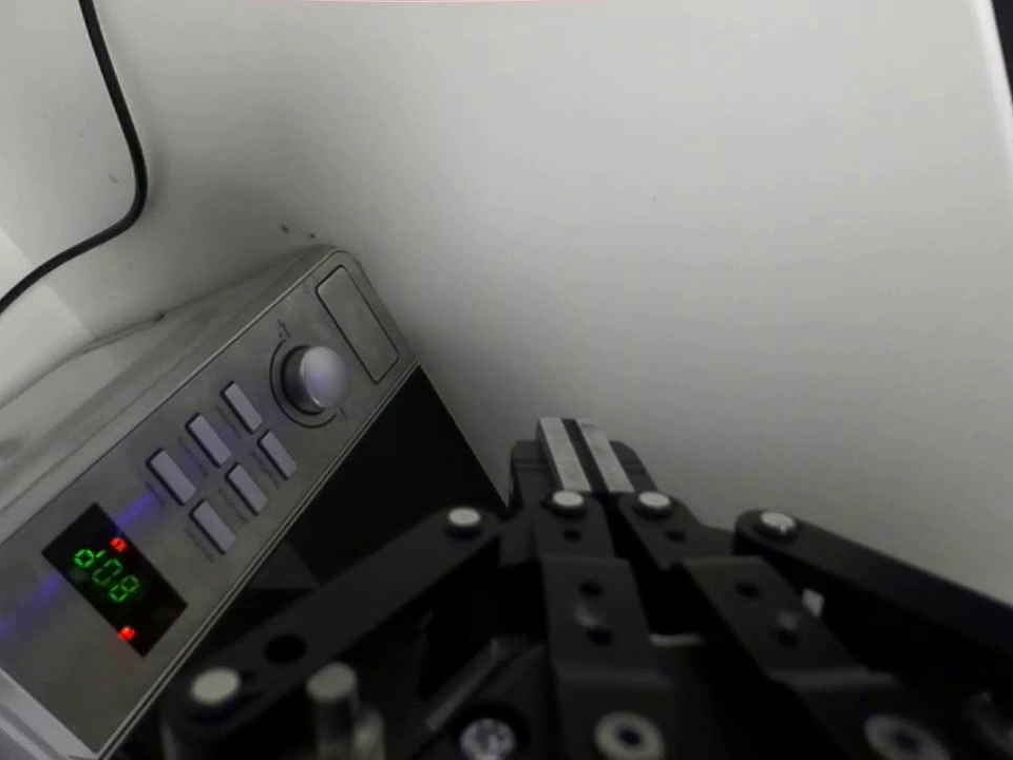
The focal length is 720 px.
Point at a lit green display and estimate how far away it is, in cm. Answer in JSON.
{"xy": [118, 577], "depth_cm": 25.7}
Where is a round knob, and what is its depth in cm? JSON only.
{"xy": [314, 378], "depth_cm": 32.6}
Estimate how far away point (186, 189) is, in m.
0.423
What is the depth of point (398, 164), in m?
0.347
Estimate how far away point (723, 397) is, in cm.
34.4
